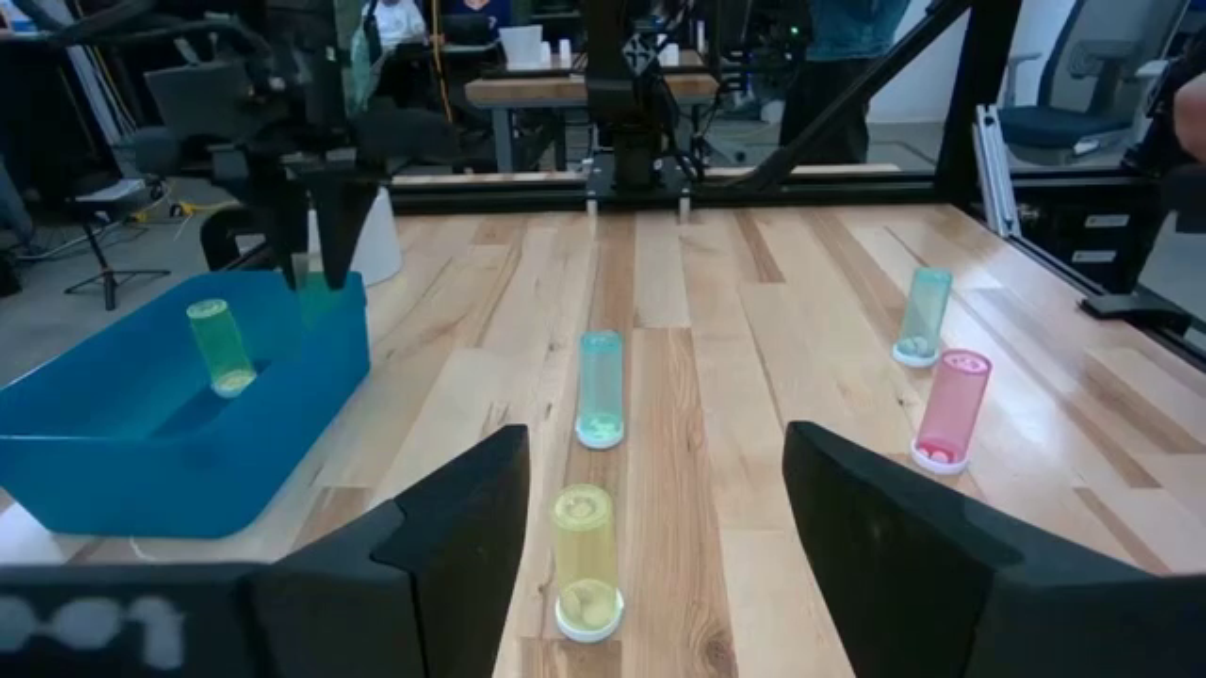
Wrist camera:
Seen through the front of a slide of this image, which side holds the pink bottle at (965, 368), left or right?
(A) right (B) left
(A)
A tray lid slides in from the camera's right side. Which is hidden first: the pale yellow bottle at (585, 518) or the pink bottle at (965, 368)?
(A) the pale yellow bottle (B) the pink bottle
(B)
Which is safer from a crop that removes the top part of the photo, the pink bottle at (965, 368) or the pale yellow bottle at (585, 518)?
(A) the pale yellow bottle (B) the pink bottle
(A)
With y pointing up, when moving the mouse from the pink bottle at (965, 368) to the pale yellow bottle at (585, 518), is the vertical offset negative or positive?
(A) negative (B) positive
(A)
